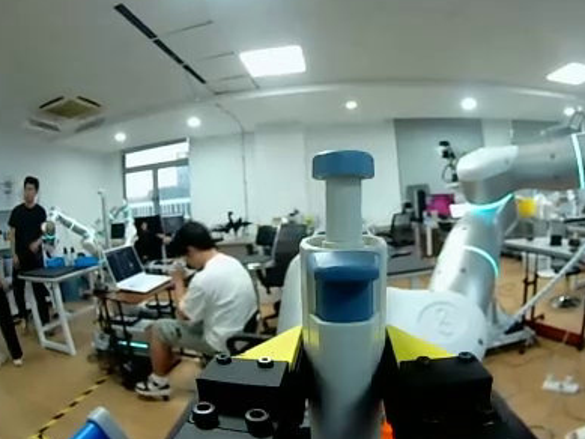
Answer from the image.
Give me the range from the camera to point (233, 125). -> About 5.08 m.
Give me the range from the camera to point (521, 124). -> About 4.82 m.
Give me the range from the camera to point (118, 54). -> About 2.29 m.
